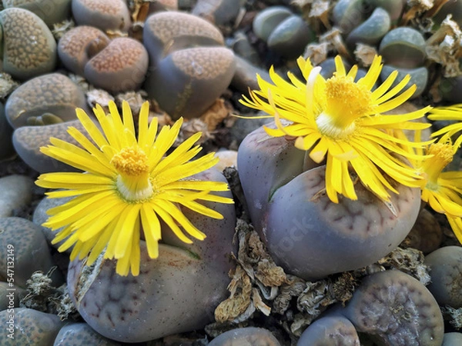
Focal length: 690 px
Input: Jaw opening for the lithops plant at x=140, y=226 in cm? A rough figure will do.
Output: 3 centimeters
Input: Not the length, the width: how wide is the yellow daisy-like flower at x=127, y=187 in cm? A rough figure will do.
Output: 3 centimeters
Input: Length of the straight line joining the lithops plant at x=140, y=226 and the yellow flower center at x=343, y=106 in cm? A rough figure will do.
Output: 4 centimeters
